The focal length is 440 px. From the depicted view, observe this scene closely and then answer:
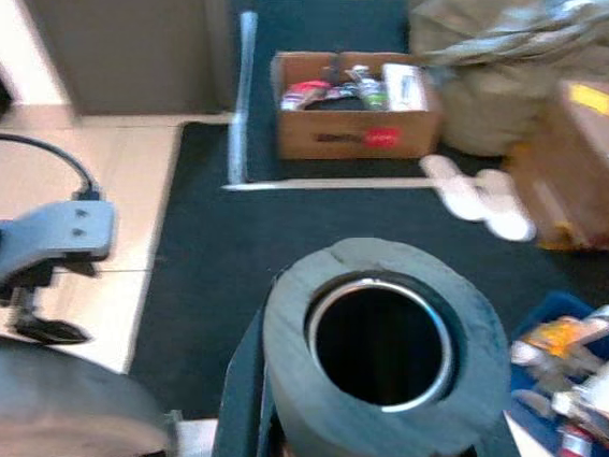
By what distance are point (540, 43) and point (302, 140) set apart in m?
0.668

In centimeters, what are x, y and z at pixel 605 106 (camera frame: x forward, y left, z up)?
(104.5, -74.3, 30.0)

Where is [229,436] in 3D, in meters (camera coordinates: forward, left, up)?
(0.065, 0.011, -0.031)

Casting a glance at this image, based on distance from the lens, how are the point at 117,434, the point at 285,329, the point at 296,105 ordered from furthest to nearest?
the point at 296,105, the point at 117,434, the point at 285,329

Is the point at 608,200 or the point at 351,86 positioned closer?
the point at 608,200

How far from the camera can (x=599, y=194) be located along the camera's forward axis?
3.161ft

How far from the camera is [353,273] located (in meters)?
0.067

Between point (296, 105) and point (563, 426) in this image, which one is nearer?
point (563, 426)

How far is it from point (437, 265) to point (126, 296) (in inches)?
42.05

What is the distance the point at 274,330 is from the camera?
0.061 m

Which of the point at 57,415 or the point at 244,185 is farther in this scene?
the point at 244,185

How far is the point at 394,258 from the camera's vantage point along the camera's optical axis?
68mm

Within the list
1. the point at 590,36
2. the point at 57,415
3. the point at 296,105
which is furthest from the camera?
the point at 296,105

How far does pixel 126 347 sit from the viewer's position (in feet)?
3.110

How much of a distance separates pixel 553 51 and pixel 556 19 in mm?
89

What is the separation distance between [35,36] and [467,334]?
144.0 cm

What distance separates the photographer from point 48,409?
287 mm

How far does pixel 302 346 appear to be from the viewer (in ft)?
0.198

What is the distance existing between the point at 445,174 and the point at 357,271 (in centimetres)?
130.9

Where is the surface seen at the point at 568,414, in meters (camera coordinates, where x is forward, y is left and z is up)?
(0.862, -0.526, -0.369)

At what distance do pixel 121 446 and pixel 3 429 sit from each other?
0.120 metres

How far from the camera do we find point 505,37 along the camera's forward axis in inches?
43.13

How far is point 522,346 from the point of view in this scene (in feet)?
3.040
